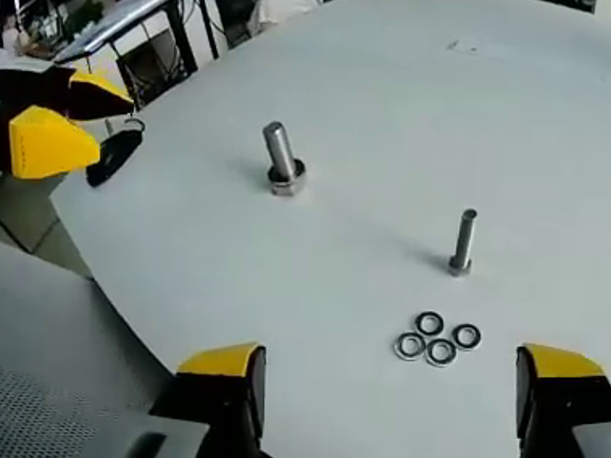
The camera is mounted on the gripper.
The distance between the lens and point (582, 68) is 14.6 inches.
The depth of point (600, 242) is 7.8 inches.
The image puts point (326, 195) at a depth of 12.1 inches.
